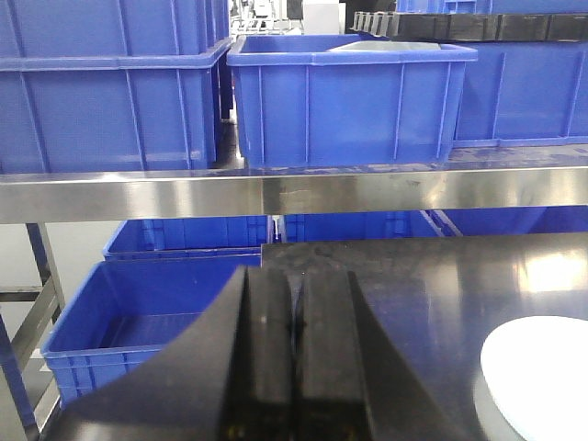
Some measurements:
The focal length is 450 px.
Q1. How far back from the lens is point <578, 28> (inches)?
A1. It's roughly 26.1in from the lens.

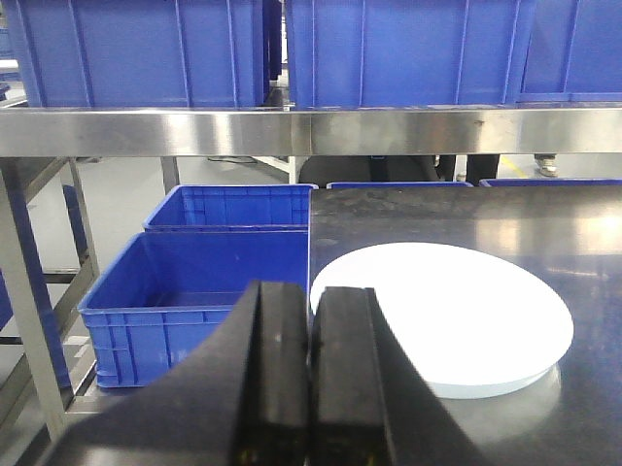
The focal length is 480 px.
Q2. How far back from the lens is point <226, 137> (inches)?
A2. It's roughly 24.4in from the lens.

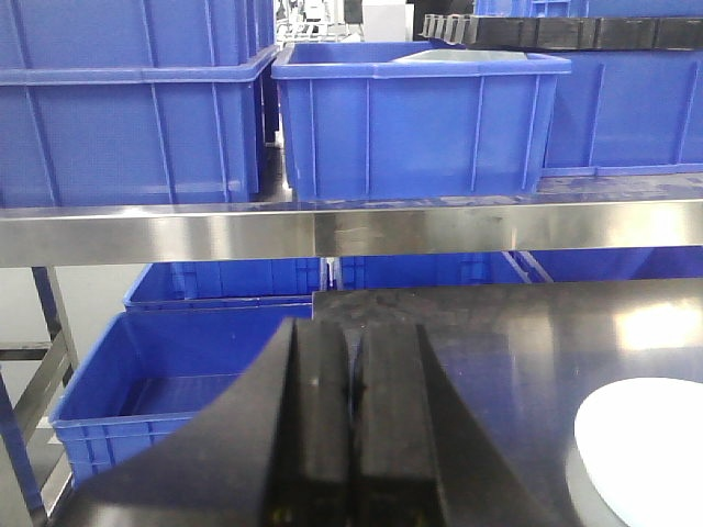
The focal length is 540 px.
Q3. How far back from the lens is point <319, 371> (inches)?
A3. It's roughly 3.9in from the lens.

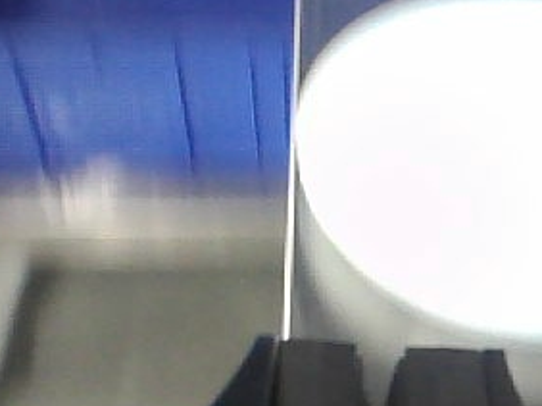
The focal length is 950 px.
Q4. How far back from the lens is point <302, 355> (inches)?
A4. It's roughly 4.4in from the lens.

